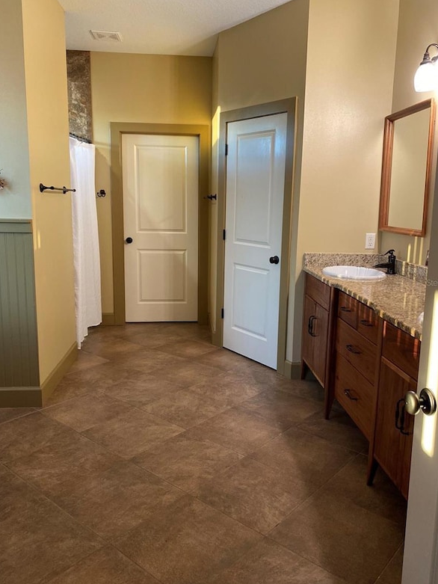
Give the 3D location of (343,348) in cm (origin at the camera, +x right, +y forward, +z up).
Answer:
(70, 254, -32)

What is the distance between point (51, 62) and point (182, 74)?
5.50ft

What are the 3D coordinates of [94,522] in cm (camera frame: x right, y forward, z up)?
(-51, 187, -94)

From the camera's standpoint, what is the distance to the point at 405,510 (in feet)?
6.42

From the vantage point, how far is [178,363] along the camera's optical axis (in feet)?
12.1

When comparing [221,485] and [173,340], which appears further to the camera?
[173,340]

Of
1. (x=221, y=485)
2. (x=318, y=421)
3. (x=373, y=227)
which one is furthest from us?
(x=373, y=227)

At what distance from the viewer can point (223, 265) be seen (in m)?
3.86

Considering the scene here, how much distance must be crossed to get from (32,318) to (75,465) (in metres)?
0.97

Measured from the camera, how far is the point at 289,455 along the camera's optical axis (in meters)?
2.36

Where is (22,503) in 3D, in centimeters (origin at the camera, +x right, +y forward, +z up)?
(-85, 198, -91)

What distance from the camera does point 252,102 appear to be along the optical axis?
3.40 metres

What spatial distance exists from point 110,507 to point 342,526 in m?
0.98

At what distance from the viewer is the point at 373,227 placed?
3249 millimetres

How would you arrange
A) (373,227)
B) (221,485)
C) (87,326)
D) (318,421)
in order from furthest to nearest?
1. (87,326)
2. (373,227)
3. (318,421)
4. (221,485)

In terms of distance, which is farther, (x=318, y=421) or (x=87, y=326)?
(x=87, y=326)

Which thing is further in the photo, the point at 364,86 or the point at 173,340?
the point at 173,340

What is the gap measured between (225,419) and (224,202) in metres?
1.82

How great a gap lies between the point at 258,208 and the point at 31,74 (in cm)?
175

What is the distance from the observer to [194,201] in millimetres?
4726

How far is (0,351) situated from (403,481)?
7.69 feet

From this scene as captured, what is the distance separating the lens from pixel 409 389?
1746 millimetres

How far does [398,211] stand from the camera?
2.97 metres
